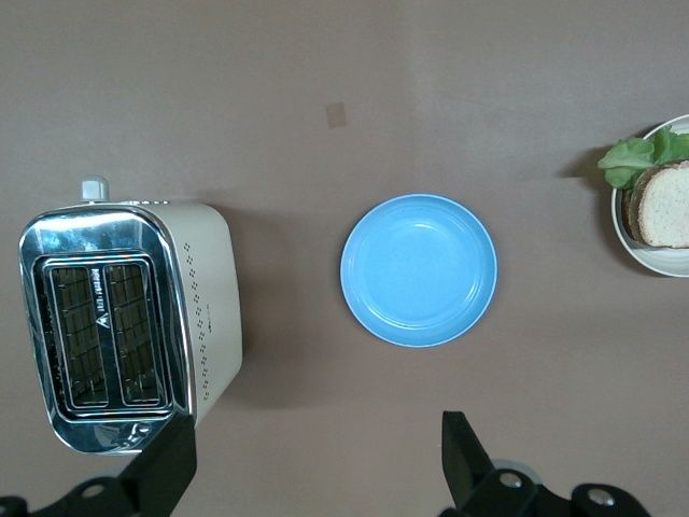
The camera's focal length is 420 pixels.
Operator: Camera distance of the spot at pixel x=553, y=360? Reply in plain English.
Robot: I'd estimate 569mm.
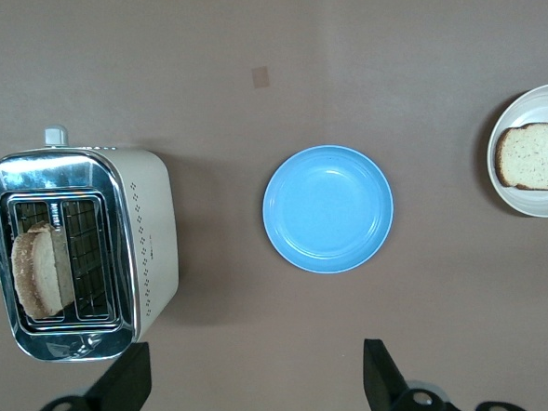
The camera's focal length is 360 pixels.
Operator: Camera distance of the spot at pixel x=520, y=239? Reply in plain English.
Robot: I'd estimate 572mm.
